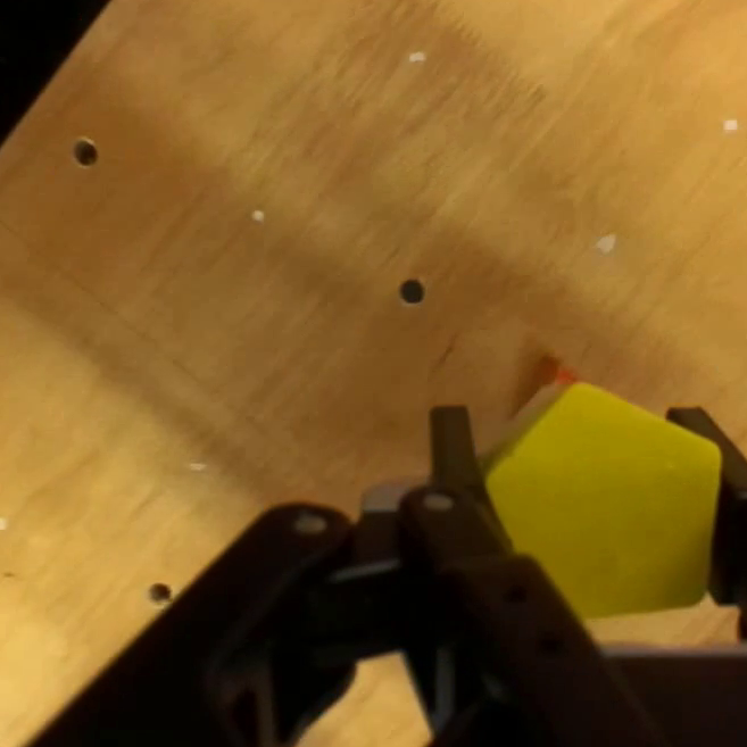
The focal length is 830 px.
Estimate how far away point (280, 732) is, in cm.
10.7
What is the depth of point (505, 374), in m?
0.321
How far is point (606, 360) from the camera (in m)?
0.320
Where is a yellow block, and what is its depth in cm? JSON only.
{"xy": [602, 474], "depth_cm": 14.4}
